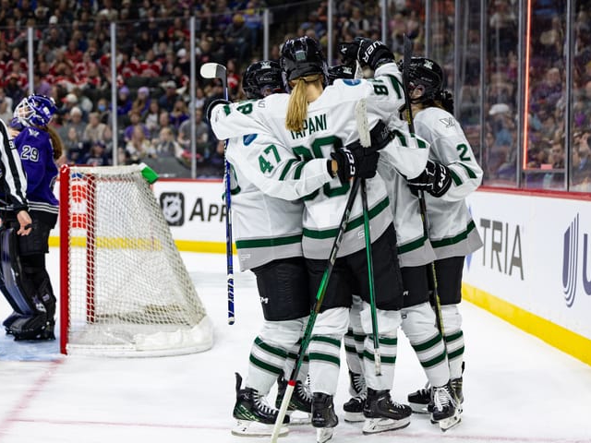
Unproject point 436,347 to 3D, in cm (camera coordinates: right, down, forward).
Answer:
(46, 41, 588)

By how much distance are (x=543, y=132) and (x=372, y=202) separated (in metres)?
5.61

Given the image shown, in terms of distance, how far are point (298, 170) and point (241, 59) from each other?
44.5 ft

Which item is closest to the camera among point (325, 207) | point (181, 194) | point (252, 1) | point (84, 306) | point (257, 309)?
point (325, 207)

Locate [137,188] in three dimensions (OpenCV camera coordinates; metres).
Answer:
(-0.79, -0.16, 9.04)

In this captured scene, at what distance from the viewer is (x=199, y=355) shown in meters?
8.48

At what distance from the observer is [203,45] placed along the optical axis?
61.8 feet

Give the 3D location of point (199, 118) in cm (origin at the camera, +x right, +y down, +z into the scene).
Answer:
(-99, -107, 1880)

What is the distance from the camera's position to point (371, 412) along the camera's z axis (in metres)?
5.75

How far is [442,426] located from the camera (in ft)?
19.3

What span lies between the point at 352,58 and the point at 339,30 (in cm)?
1168

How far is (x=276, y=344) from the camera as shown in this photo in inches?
225

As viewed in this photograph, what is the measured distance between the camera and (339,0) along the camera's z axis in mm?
17763

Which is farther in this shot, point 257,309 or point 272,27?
point 272,27

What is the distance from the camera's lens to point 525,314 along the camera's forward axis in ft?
32.4

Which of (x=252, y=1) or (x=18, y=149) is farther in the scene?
(x=252, y=1)

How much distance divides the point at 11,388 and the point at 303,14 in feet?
37.3

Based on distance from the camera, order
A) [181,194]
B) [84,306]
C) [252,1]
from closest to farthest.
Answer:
[84,306], [181,194], [252,1]

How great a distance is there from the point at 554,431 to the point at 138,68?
1370 cm

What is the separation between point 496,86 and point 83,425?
7.16 metres

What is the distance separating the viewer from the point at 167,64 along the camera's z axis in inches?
744

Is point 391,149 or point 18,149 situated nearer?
point 391,149

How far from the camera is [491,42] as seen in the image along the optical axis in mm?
12772
